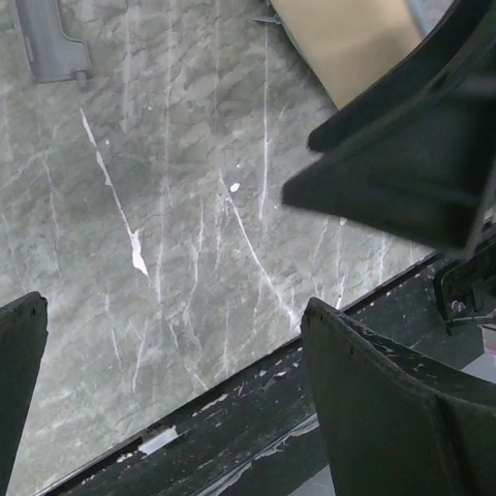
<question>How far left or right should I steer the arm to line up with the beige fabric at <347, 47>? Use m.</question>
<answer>Right 0.108m</answer>
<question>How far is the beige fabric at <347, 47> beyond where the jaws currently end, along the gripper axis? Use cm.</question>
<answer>21.6cm</answer>
